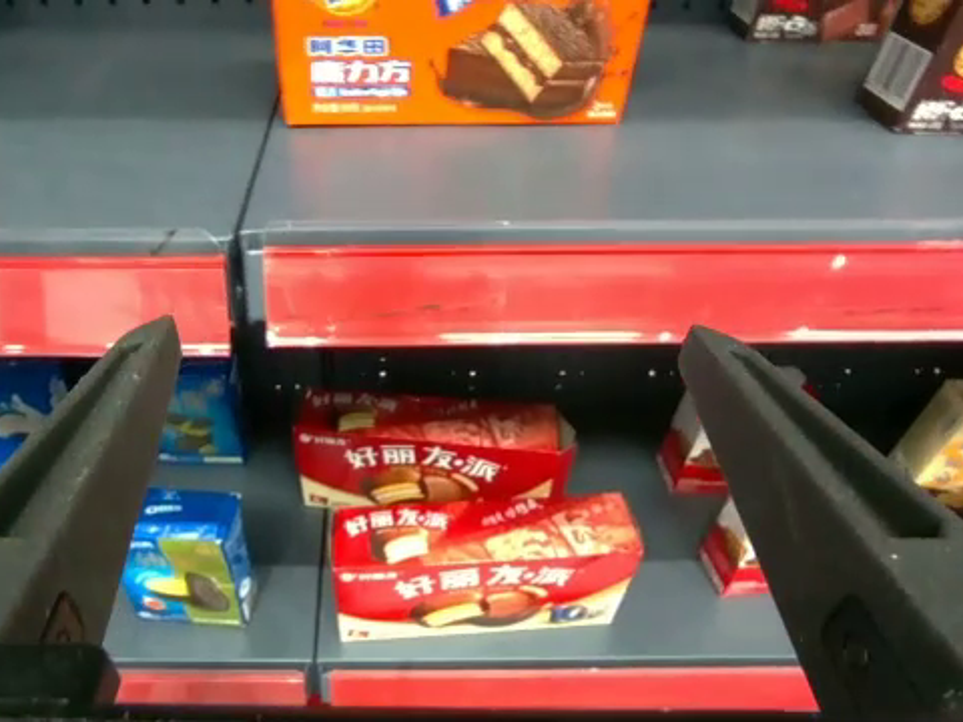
Measured along its longest side, the orange chocolate box located at [464, 568] is about 21.1 cm.
The range from the camera to the orange chocolate box located at [464, 568] is 44.5 cm.
